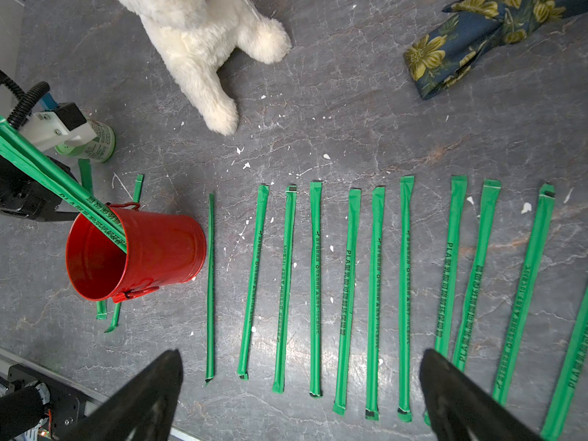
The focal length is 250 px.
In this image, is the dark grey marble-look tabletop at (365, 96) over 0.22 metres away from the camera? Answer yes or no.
Yes
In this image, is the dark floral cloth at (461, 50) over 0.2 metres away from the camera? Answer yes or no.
Yes
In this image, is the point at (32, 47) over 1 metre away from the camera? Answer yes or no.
No
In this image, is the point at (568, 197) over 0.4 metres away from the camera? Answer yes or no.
No
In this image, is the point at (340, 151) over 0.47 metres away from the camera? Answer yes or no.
No
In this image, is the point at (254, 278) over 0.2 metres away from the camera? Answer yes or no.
Yes
